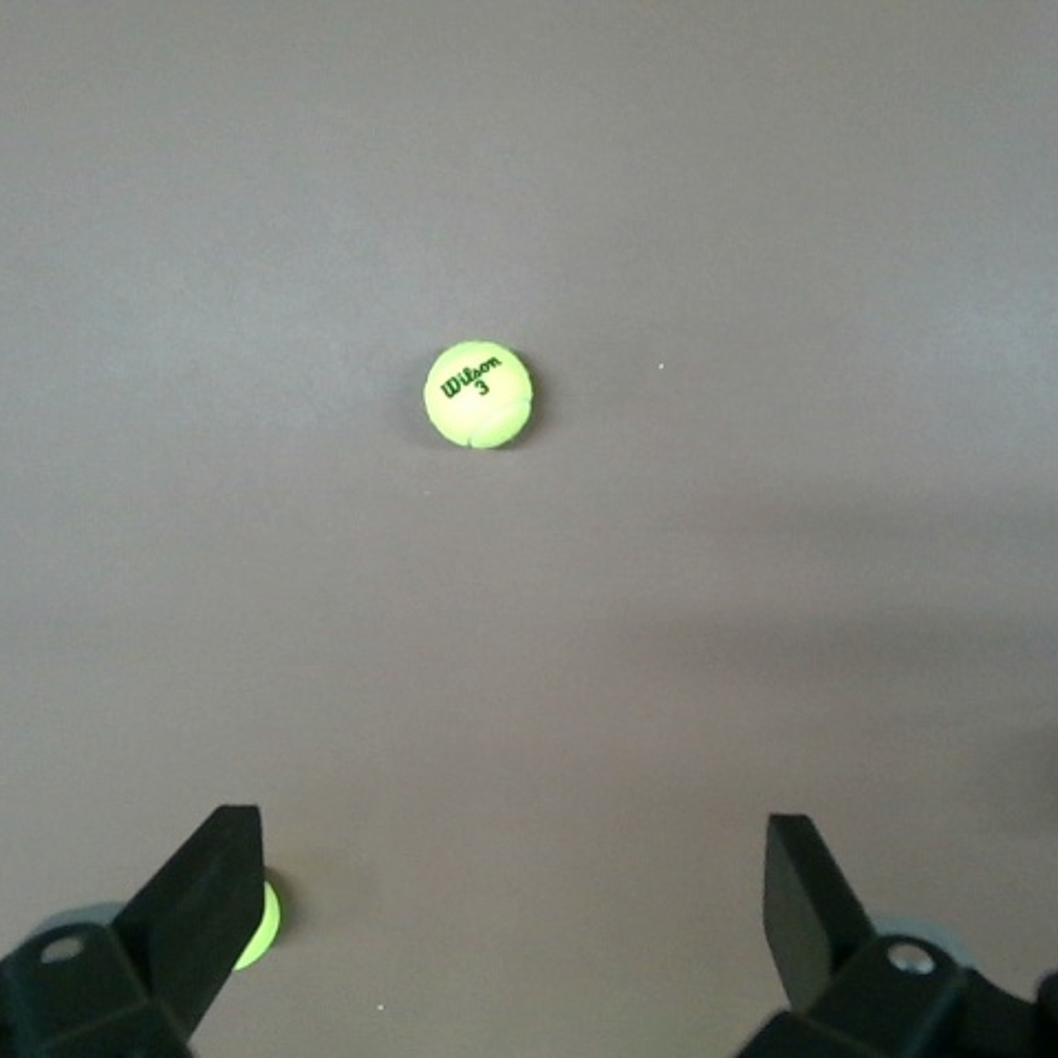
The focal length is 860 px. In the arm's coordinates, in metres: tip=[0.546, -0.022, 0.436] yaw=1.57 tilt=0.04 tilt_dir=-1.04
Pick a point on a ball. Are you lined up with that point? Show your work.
Ball: pixel (477, 386)
Going straight down, the gripper lands at: (575, 559)
Error right in the image ≈ -0.056 m
Error up in the image ≈ 0.117 m
Image right, in the arm's axes = (cos(yaw), sin(yaw)) = (cos(1.57), sin(1.57)) = (0.001, 1.000)
Image up, in the arm's axes = (-sin(yaw), cos(yaw)) = (-1.000, 0.001)
Move = error right * image right + error up * image up = -0.056 * (0.001, 1.000) + 0.117 * (-1.000, 0.001) = (-0.117, -0.056) m
New position = tip + move = (0.546, -0.022) + (-0.117, -0.056) = (0.429, -0.078) m
Length of the move = sqrt((-0.117)^2 + (-0.056)^2) = 0.130 m
Lined up (within 0.02 m)? 0.130 >= 0.02, so no
